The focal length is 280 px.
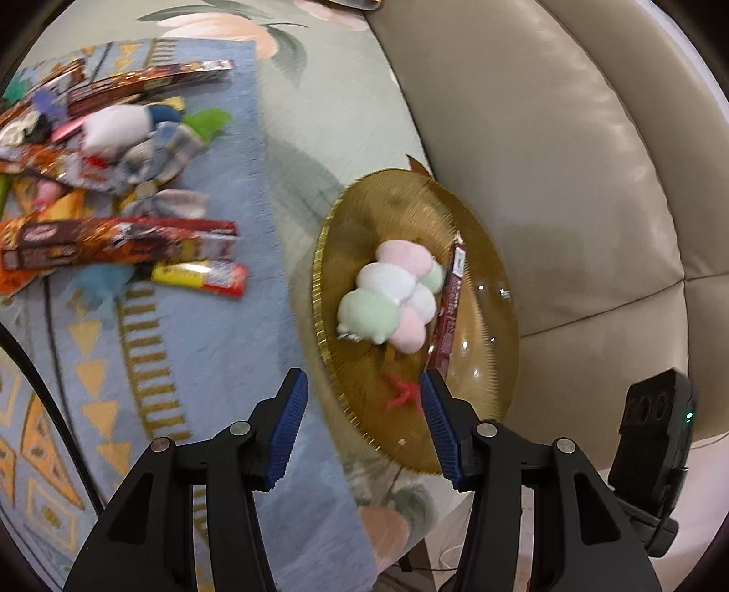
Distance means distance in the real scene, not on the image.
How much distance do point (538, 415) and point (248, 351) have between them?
40.2cm

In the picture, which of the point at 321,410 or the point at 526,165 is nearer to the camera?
the point at 321,410

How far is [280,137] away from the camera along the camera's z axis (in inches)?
8.70

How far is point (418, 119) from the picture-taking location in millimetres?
365

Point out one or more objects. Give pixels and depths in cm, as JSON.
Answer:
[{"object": "plate", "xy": [496, 364], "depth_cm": 30.9}]

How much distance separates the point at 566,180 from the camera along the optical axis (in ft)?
0.83

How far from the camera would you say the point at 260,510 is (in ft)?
0.50

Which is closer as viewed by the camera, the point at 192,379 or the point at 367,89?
the point at 192,379

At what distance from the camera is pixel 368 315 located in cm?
21.6

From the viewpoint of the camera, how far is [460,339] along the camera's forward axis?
0.32 metres

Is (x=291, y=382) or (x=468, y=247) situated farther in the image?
(x=468, y=247)

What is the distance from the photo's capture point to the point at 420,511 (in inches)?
10.01

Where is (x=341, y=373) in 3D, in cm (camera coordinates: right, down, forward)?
(-1.6, 5.6, 21.8)

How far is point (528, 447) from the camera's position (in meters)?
0.07

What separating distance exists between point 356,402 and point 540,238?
0.29 metres

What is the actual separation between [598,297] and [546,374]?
0.432 feet

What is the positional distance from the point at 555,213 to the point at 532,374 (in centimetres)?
22.4

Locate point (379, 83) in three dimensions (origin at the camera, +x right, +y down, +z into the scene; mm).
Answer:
(27, -346, 339)
